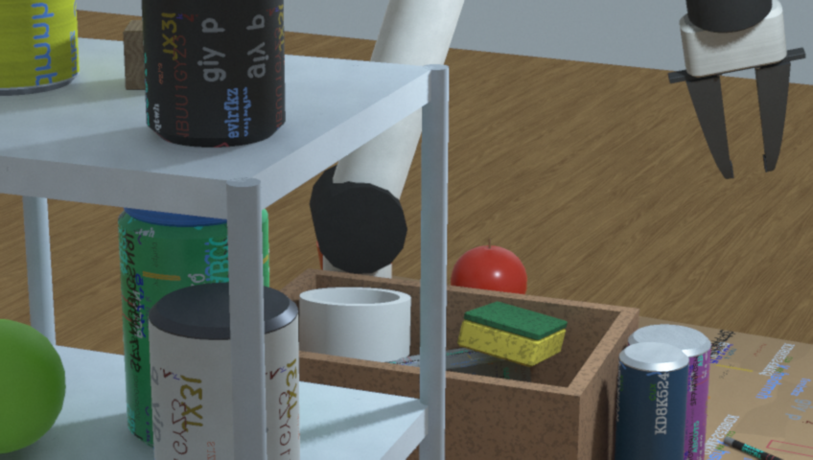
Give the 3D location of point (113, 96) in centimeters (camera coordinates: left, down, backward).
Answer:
(15.1, -6.9, -90.7)

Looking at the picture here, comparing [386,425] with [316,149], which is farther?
[386,425]

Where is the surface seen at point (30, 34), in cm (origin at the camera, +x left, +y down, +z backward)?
(19.2, -10.0, -89.8)

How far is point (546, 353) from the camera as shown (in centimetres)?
142.5

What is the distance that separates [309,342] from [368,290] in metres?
0.088

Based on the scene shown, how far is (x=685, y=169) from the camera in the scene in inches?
194.50

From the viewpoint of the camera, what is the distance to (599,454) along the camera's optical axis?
4.534 ft

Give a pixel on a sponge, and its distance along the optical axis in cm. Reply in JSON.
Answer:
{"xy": [512, 333], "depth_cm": 139.0}

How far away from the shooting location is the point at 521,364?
1.445 meters

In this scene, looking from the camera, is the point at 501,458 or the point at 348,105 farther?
the point at 501,458

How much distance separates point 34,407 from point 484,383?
456mm

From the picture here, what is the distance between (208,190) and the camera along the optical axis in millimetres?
762

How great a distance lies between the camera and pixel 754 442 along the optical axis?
1511 millimetres

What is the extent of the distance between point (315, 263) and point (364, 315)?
8.864ft

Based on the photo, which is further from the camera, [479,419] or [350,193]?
[350,193]

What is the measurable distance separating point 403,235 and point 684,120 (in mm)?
4010

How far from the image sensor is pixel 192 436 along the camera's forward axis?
2.817 ft

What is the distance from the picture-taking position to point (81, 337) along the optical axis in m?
3.667
